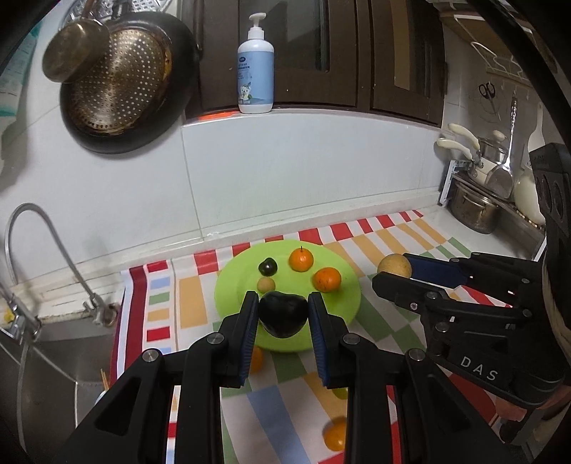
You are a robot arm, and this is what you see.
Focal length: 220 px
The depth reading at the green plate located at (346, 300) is 0.303 meters.
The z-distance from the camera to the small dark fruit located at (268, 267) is 0.349 meters.
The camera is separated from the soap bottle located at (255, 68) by 0.257 meters.
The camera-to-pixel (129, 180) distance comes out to 0.276 meters.
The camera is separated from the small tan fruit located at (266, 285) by 0.320 meters.
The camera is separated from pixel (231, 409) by 0.190 meters.
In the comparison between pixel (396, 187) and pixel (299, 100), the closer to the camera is pixel (299, 100).
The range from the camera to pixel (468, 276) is 0.110 meters.
